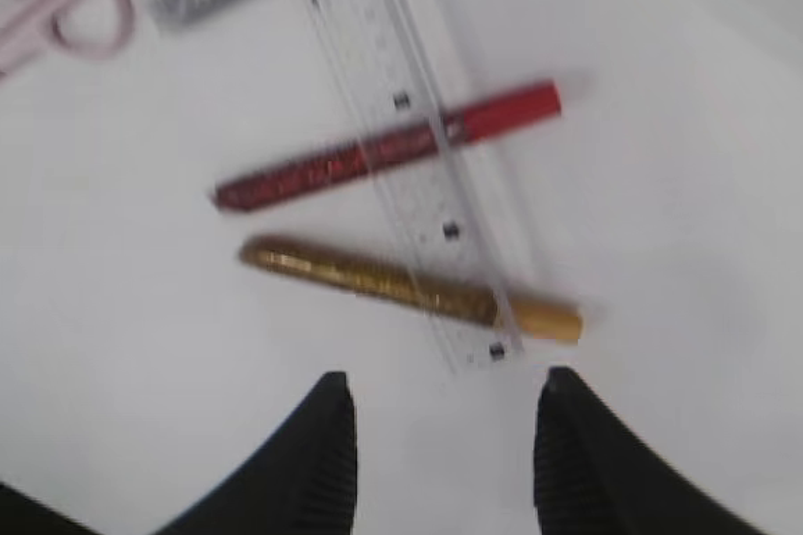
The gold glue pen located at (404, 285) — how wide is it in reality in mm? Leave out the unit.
13
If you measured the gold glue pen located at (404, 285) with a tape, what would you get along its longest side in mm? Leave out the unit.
130
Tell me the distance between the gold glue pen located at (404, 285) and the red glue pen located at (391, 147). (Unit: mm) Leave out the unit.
51
